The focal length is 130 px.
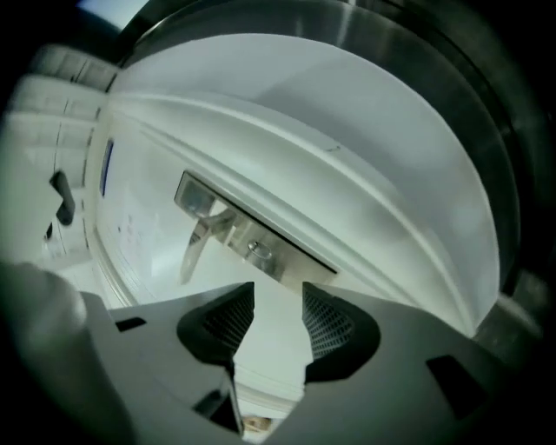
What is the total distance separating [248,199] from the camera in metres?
0.16

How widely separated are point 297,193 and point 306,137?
0.183 feet

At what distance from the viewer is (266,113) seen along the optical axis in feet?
0.38

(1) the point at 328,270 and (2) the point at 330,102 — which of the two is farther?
(1) the point at 328,270

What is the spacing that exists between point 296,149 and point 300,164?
0.049 feet

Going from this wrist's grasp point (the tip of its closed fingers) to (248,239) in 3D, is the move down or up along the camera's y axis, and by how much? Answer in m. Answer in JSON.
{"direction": "up", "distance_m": 0.025}

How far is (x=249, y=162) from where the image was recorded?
0.14 m

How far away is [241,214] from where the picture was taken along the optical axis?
0.19 meters

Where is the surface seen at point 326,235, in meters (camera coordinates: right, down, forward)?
(0.054, 0.017, 0.141)

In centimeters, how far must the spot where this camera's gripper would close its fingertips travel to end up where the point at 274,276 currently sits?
9.9

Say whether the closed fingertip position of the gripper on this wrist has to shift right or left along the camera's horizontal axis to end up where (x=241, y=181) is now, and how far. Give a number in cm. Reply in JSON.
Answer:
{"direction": "left", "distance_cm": 3.7}

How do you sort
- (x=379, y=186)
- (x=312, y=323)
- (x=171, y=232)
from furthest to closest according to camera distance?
(x=171, y=232)
(x=379, y=186)
(x=312, y=323)

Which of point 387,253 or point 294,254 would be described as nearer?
point 387,253

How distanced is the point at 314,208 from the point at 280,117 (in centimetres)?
10.1

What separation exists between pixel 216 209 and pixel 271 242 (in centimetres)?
10.3

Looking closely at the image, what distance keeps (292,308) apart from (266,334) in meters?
0.11

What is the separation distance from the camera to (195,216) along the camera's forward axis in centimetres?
21.9

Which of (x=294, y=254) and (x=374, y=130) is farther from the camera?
(x=294, y=254)

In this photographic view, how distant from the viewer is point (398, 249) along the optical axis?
0.377ft

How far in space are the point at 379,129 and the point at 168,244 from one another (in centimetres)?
44.0

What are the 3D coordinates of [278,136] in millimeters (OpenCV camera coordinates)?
(0, -84, 118)

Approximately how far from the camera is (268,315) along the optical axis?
226mm

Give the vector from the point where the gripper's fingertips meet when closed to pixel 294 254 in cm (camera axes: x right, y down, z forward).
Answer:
(3.1, -0.6, 7.4)

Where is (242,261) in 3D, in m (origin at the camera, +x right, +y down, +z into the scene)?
(-0.060, 0.068, 0.215)

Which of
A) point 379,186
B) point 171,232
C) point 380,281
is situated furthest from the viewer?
point 171,232

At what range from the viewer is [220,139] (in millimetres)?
140

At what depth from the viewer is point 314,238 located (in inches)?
5.81
